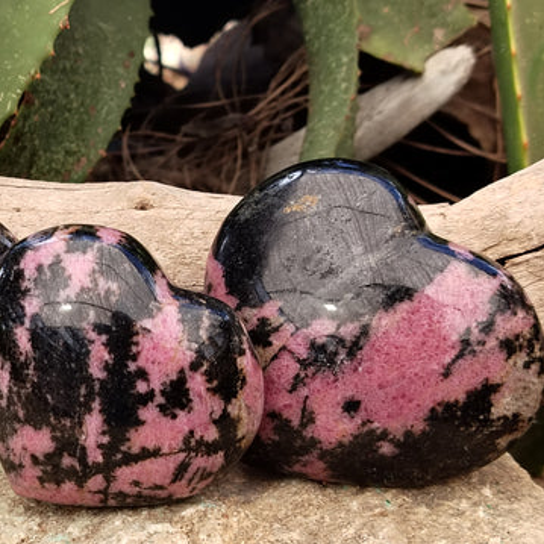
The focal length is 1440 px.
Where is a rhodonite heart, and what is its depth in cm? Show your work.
Pixel: (373, 331)
Edges: (249, 194), (491, 458)
Size in pixels = sqrt((491 - 249)^2 + (458 - 194)^2) = 358 px
Real size: about 8.0 cm
Distance from the camera = focal length * real size / size in pixels = 1440 * 8.0 / 358 = 32.2 cm
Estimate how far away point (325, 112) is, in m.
0.421
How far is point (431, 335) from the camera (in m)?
0.316
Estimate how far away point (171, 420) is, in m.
0.310
